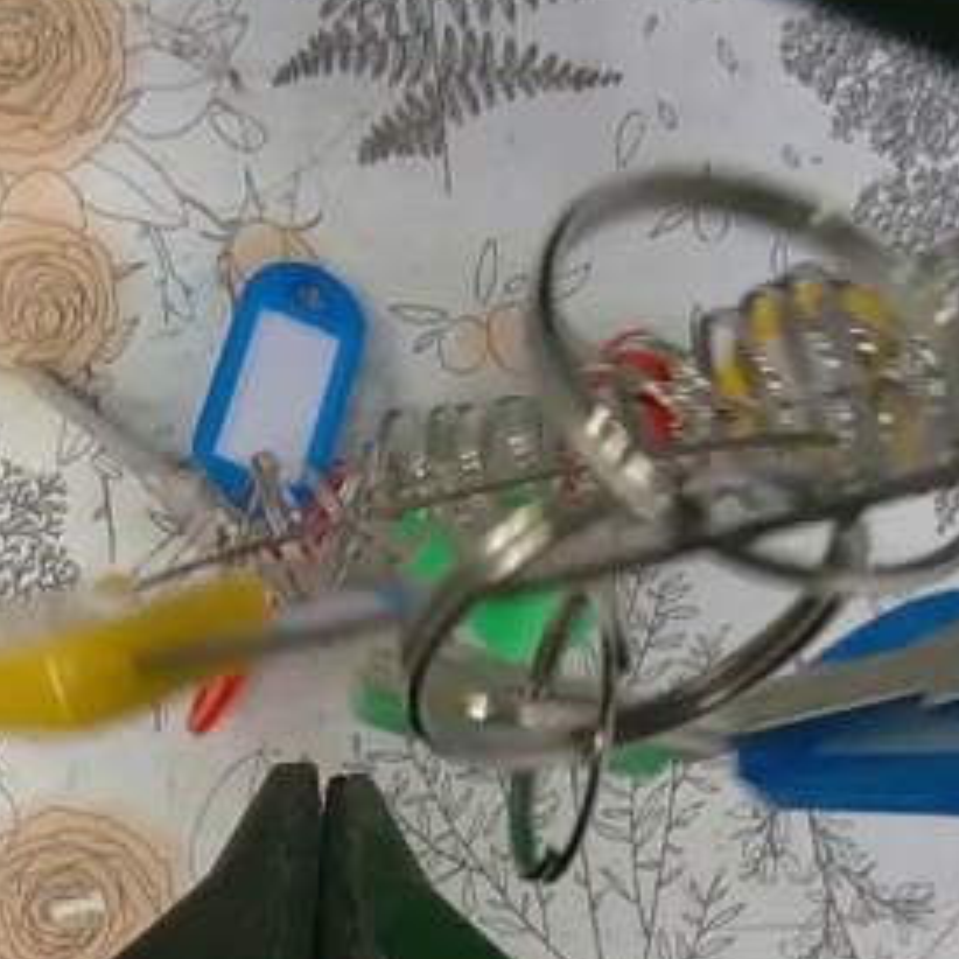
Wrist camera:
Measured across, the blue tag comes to 23 mm.
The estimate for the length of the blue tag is 43 mm.
